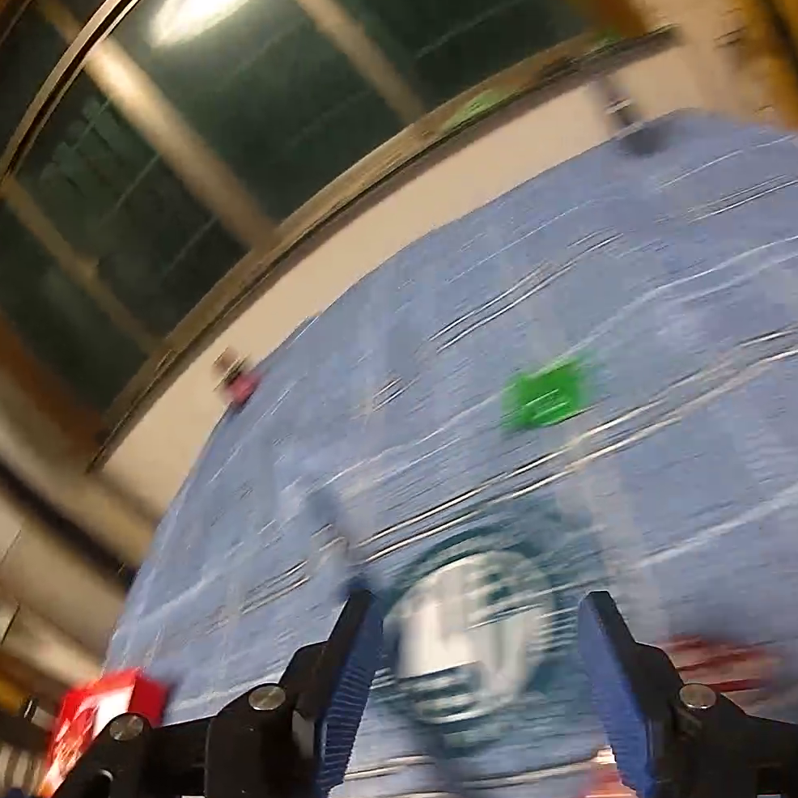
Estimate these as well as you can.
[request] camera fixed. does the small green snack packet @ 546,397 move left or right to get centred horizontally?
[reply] left
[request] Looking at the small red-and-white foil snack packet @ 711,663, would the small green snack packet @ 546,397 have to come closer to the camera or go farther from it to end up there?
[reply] closer
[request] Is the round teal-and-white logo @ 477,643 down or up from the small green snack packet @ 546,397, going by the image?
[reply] down
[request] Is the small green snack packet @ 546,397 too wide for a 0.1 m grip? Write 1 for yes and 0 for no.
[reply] 0
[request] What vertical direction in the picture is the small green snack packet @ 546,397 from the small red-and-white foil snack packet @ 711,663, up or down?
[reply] up
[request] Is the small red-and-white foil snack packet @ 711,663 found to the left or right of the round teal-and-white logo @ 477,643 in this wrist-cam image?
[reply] right
